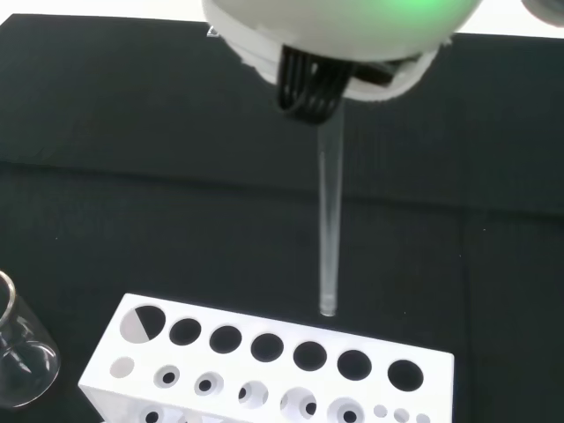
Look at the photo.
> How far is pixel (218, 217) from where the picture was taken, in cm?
The depth is 56cm.
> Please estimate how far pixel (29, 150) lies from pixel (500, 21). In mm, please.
Somewhere around 663mm.
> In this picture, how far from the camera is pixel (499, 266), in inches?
That's 20in.
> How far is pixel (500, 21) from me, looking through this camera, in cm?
That's 79cm.
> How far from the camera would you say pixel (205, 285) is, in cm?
Somewhere near 50cm.
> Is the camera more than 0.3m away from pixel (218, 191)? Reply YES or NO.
YES.
